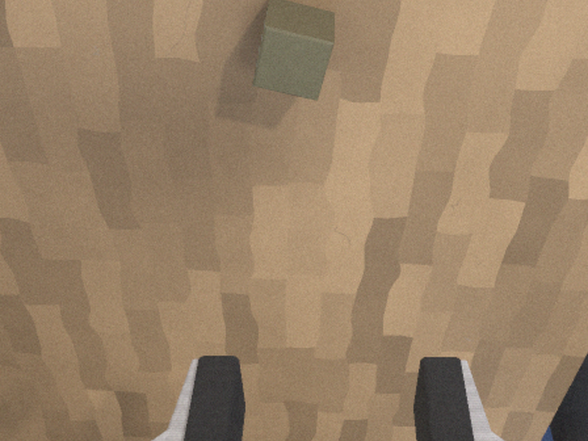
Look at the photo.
From where the picture was taken, the cube @ (294, 49) is about 0.208 m away.
From where the picture was taken, point (232, 260) is about 0.306 m away.
From where the picture was taken, point (400, 166) is about 0.264 m away.
From where the picture was taken, point (158, 276) is about 0.315 m away.
From where the picture was taken, point (260, 362) is about 0.358 m away.
From where the picture was taken, point (411, 82) is about 0.238 m away.
Point (537, 306) sits 0.317 m from the camera.
